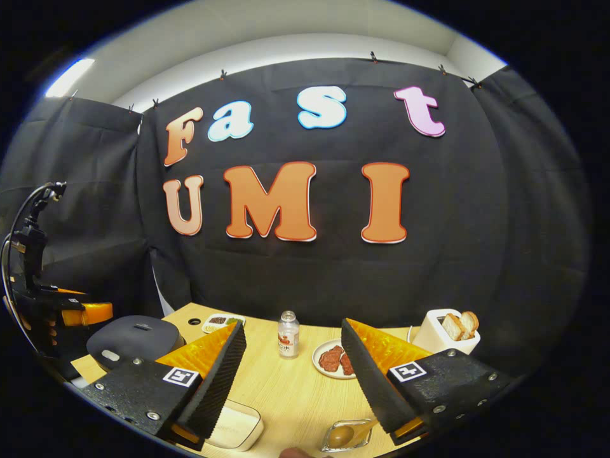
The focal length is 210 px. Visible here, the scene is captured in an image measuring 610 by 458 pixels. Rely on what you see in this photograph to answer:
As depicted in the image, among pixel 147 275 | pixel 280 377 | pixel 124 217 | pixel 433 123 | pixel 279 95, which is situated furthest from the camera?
pixel 147 275

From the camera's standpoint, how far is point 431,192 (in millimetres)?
604

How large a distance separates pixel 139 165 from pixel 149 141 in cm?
16.9

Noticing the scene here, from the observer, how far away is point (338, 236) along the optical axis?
68.9cm

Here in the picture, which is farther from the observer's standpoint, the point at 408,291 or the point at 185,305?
the point at 185,305

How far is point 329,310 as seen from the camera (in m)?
0.73

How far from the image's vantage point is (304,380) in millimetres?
401

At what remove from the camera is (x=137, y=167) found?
82.7 cm

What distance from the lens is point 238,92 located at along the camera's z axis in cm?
69.5

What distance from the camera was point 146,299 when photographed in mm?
933

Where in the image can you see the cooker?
(134, 340)

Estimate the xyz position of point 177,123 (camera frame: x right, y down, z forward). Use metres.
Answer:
(-0.643, -0.629, 0.775)

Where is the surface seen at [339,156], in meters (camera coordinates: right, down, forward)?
(0.121, -0.277, 0.653)

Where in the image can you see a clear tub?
(347, 436)

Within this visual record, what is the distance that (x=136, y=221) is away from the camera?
88.2 cm

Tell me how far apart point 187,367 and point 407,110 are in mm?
910

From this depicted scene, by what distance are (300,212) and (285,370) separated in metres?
0.57

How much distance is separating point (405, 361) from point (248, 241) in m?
0.74

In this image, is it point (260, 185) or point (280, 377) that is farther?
point (260, 185)
